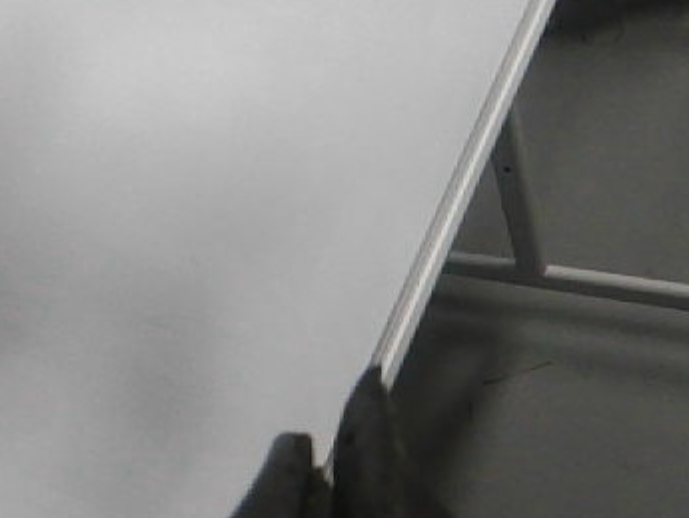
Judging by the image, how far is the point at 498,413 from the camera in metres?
1.267

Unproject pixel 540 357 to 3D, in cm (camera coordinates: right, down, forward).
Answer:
(26.0, 13.0, 130.2)

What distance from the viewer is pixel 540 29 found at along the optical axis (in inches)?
24.96

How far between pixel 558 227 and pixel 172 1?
104.8 centimetres

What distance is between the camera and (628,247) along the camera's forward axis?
4.490ft

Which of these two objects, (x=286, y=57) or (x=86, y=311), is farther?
(x=286, y=57)

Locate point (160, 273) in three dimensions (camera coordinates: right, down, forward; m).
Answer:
(-0.081, 0.006, 0.431)

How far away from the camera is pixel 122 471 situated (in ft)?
1.325

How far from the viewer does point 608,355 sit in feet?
4.181

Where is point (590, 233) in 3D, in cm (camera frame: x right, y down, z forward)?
(35.1, -3.7, 140.3)

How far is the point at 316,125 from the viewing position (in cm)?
49.8

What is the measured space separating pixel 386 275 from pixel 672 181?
1.019 meters

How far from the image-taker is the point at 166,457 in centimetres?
41.7

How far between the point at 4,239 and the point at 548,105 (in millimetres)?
1301

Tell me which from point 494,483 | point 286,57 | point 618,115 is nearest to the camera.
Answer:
point 286,57

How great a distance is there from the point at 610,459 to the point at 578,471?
41mm

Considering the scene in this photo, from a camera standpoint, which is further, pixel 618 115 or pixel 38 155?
pixel 618 115

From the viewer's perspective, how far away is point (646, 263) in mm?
1344

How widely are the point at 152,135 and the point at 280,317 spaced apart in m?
0.103

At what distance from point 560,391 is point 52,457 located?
3.159ft

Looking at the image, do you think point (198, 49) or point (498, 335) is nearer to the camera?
point (198, 49)

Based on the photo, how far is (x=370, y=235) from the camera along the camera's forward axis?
507 mm

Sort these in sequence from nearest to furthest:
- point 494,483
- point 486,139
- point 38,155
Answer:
point 38,155, point 486,139, point 494,483
